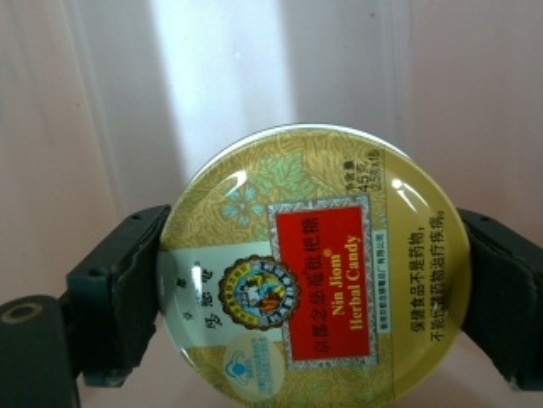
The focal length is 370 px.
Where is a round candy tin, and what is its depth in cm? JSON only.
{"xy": [314, 269], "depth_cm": 7.0}
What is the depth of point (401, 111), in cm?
17.1
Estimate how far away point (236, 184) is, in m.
0.068
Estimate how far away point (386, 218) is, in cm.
6.8
